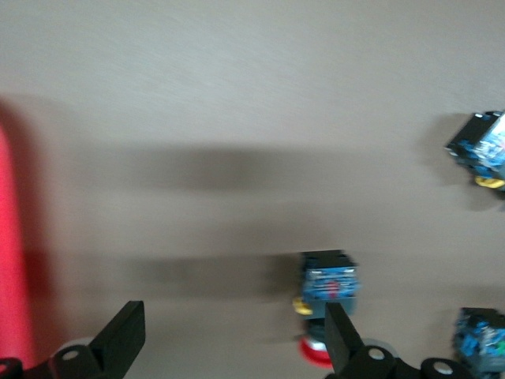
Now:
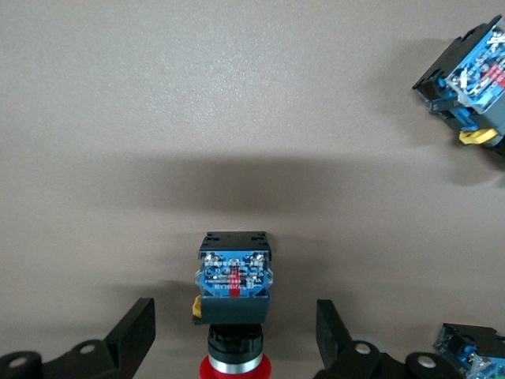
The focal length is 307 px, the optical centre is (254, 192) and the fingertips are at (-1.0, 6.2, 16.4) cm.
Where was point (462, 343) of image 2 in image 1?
[477, 320]
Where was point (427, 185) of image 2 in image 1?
[452, 212]
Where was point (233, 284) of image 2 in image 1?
[332, 290]
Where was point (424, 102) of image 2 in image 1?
[452, 156]
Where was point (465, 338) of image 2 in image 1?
[478, 317]
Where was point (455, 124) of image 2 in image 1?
[474, 172]
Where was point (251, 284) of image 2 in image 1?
[345, 289]
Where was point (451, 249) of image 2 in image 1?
[468, 255]
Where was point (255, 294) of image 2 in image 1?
[348, 296]
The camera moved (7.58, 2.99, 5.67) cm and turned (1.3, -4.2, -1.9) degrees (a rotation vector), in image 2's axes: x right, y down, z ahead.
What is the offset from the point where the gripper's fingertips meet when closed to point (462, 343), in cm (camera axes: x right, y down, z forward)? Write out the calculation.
Same point in image 1: (477, 320)
Lens distortion: small
With the camera's turn undone = (477, 320) rotated by (-1.3, 4.2, 1.9) degrees = (511, 344)
Disparity in x = 511 - 462 = 49 px
Pixels from centre = 511 - 254 = 257 px
Depth = (focal length * move right - pixels from centre * move ahead) / disparity = (307 * 7.58 - 257 * 5.67) / 49 = (2327.06 - 1457.19) / 49 = 869.87 / 49 = 17.8 cm
Right of the camera = (x - centre x) * depth / focal length = (462 - 254) * 17.8 / 307 = 12.1 cm
Down from the camera = (y - centre y) * depth / focal length = (343 - 192) * 17.8 / 307 = 8.8 cm
From the fingertips = (right, down, depth) - fingertips = (12.1, 8.8, 17.8) - (-1.0, 6.2, 16.4) = (13.1, 2.6, 1.4) cm
Between the fingers? no
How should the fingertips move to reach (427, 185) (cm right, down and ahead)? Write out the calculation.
Same point in image 1: (452, 212)
Lens distortion: small
With the camera's turn undone = (452, 212) rotated by (-1.3, 4.2, 1.9) degrees = (485, 228)
Disparity in x = 485 - 427 = 58 px
Pixels from centre = 485 - 254 = 231 px
Depth = (focal length * move right - pixels from centre * move ahead) / disparity = (307 * 7.58 - 231 * 5.67) / 58 = (2327.06 - 1309.77) / 58 = 1017.29 / 58 = 17.5 cm
Right of the camera = (x - centre x) * depth / focal length = (427 - 254) * 17.5 / 307 = 9.9 cm
Down from the camera = (y - centre y) * depth / focal length = (185 - 192) * 17.5 / 307 = -0.4 cm
From the fingertips = (right, down, depth) - fingertips = (9.9, -0.4, 17.5) - (-1.0, 6.2, 16.4) = (10.9, -6.6, 1.1) cm
Between the fingers? no
